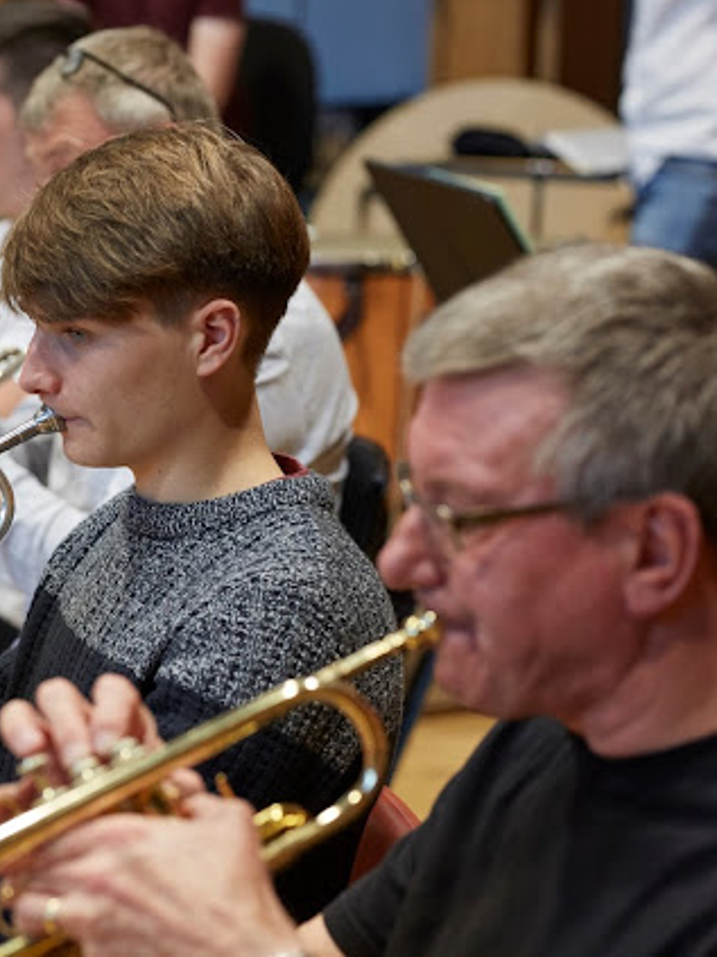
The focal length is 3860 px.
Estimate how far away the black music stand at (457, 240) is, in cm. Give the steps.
Edges: (367, 160), (445, 301)
Actual size ≈ 21.0 cm
Apparent size = √((445 − 367)² + (301 − 160)²) = 161 px
Depth = focal length × actual size / apparent size = 3860 × 21.0 / 161 = 503.5 cm
